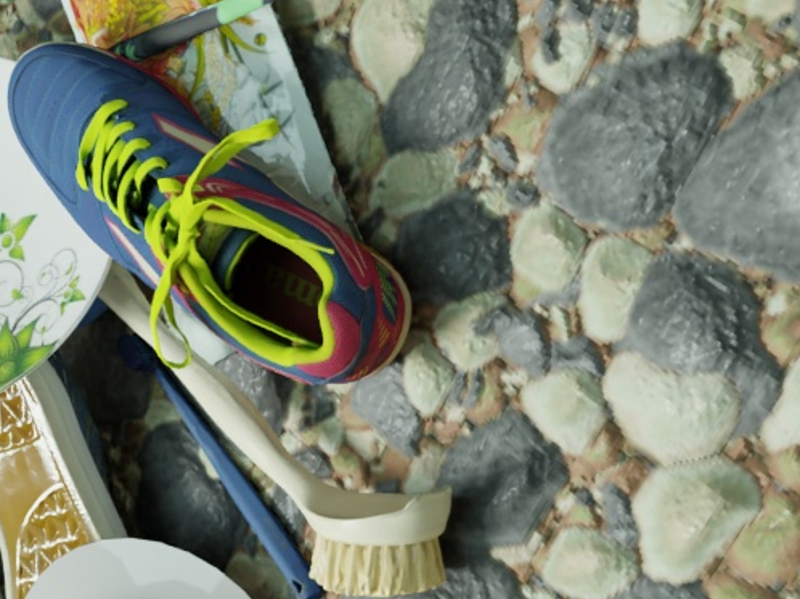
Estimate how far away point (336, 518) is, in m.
0.69
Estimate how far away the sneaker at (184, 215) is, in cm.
68.0
